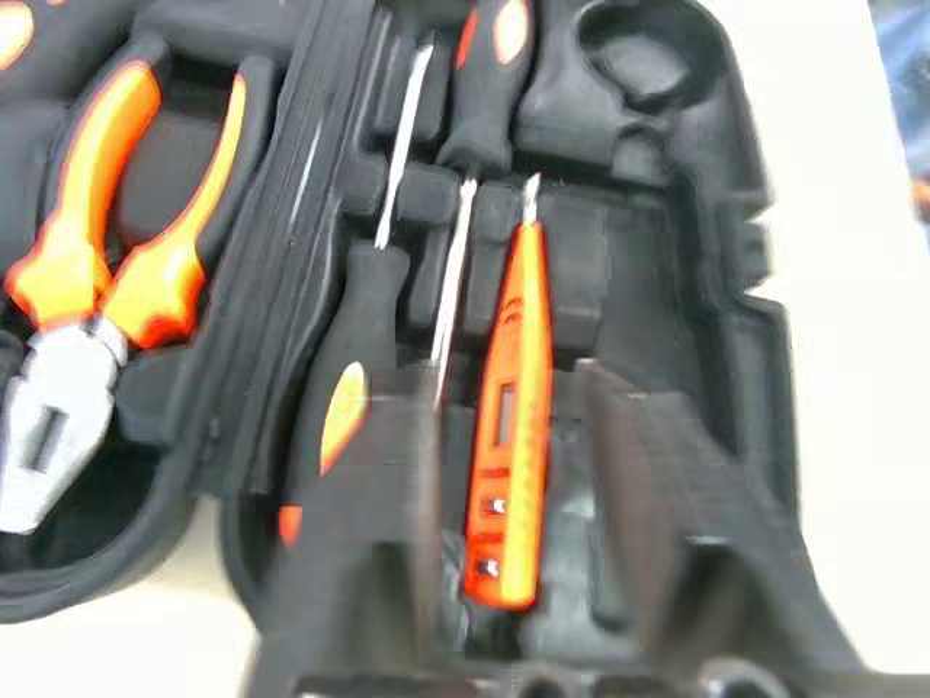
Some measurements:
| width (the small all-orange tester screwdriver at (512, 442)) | 0.018 m |
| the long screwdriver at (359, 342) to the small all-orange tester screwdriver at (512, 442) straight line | 0.046 m |
